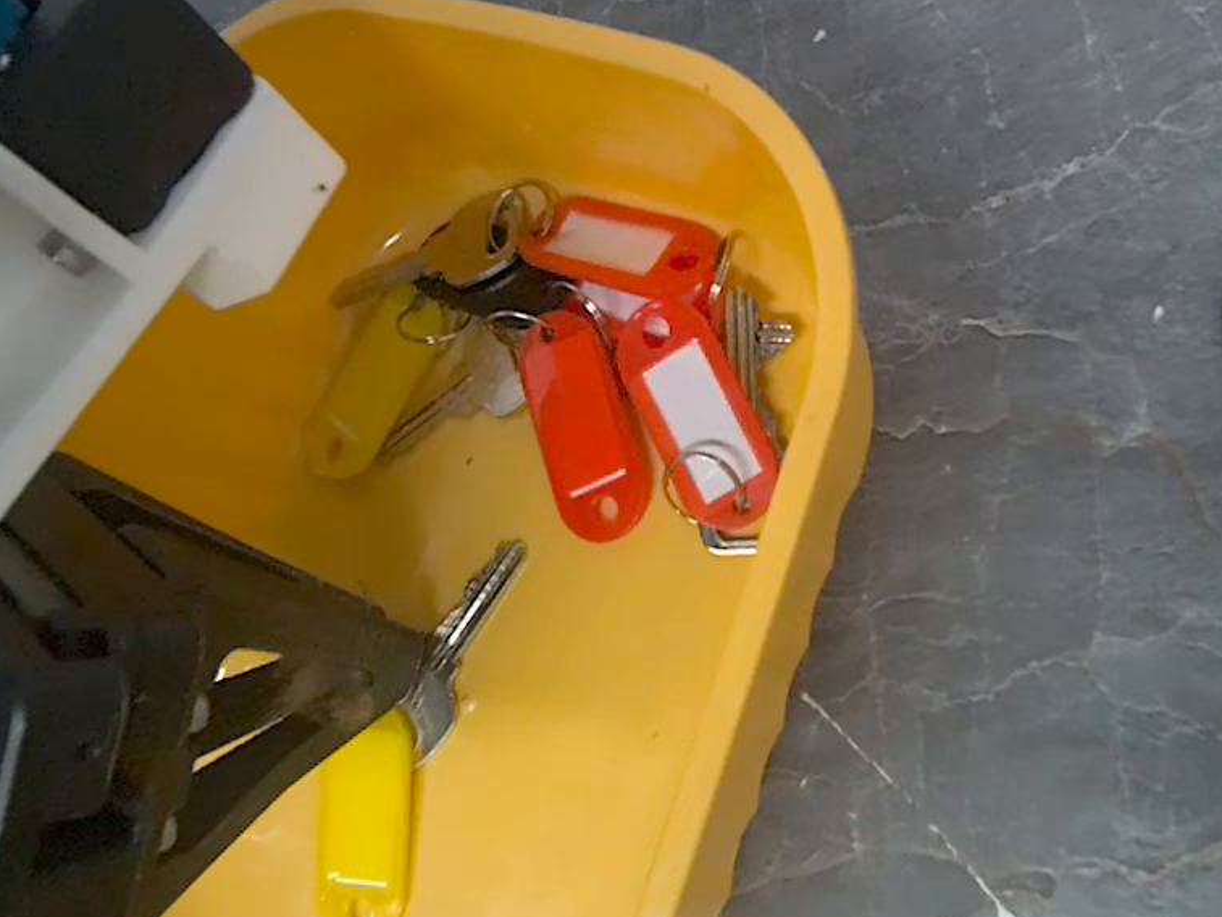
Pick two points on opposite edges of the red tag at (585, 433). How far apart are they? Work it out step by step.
Real size ≈ 4.9 cm
Endpoints: (552, 313), (616, 540)
Size in pixels = sqrt((616 - 552)^2 + (540 - 313)^2) = 236 px
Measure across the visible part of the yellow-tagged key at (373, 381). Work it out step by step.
Real size ≈ 4.8 cm
Endpoints: (314, 470), (429, 298)
Size in pixels = sqrt((429 - 314)^2 + (470 - 298)^2) = 207 px
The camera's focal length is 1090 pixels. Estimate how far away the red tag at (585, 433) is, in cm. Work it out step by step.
Depth = focal length * real size / size in pixels = 1090 * 4.9 / 236 = 22.6 cm
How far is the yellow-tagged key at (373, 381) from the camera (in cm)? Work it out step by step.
Depth = focal length * real size / size in pixels = 1090 * 4.8 / 207 = 25.3 cm
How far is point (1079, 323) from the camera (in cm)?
21.9
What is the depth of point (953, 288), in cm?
23.0
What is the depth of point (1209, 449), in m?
0.206
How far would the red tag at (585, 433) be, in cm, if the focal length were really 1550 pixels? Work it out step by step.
Depth = focal length * real size / size in pixels = 1550 * 4.9 / 236 = 32.2 cm
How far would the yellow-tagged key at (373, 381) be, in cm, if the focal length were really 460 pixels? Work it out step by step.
Depth = focal length * real size / size in pixels = 460 * 4.8 / 207 = 10.7 cm
